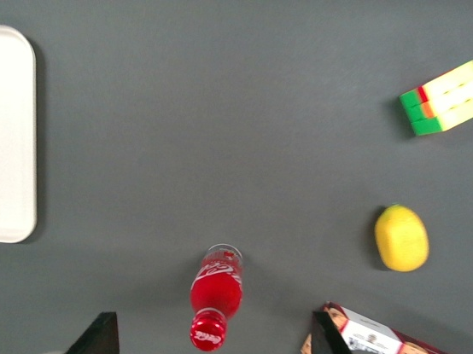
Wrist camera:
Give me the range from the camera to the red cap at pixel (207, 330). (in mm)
Estimated at 260 millimeters.
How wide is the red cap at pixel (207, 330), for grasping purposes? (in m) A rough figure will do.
Around 0.03 meters, I'd say.
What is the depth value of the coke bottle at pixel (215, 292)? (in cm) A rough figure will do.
About 31 centimeters.
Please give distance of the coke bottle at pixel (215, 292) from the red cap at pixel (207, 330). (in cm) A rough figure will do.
They're about 5 centimeters apart.
